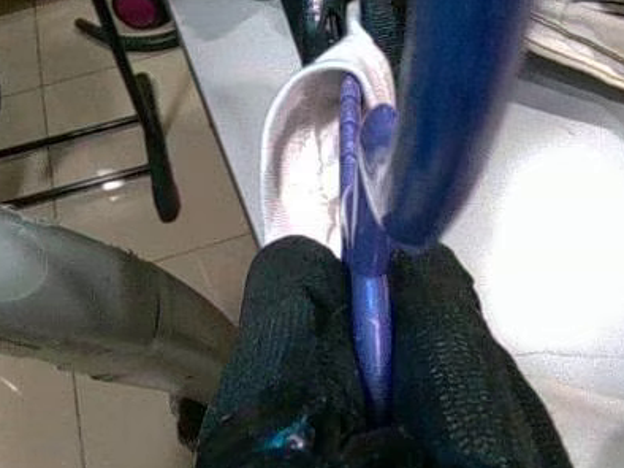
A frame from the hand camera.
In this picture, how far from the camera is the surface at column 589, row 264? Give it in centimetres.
27.6 centimetres or so.
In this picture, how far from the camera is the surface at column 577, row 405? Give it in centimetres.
22.9 centimetres or so.
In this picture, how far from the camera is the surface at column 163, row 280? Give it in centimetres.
50.2 centimetres or so.
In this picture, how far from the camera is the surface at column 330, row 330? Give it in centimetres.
6.9 centimetres or so.
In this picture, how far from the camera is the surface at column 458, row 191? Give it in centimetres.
6.3 centimetres or so.
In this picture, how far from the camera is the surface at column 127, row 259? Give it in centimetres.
46.8 centimetres or so.
